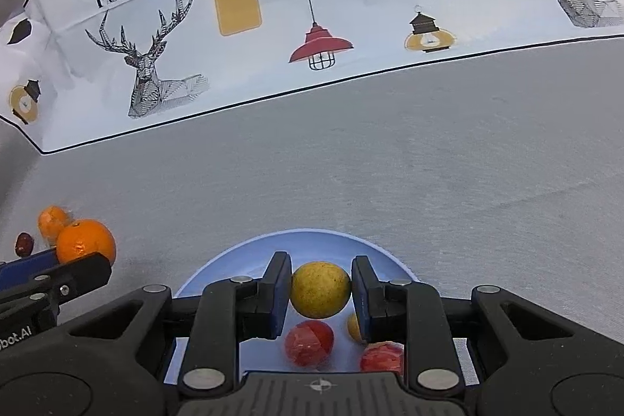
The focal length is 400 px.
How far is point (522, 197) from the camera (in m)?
0.287
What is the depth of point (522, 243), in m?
0.261
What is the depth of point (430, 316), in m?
0.081
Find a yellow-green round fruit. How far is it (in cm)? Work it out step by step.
Pixel: (321, 289)
Endpoints: (320, 261), (320, 319)
Size in pixels = 319 - 261 = 58 px
Actual size ≈ 1.9 cm
Distance = focal length × actual size / size in pixels = 400 × 1.9 / 58 = 13.1 cm
